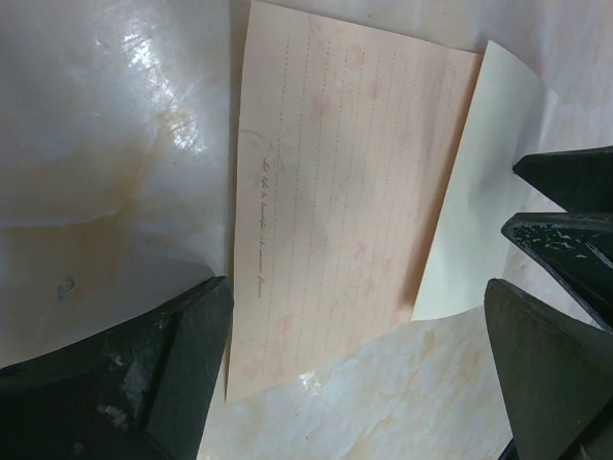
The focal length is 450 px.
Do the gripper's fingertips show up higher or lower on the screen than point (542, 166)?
lower

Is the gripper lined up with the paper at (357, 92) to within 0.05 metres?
yes

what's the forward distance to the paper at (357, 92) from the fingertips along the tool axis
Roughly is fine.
0.07 metres

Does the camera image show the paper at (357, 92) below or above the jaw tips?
above

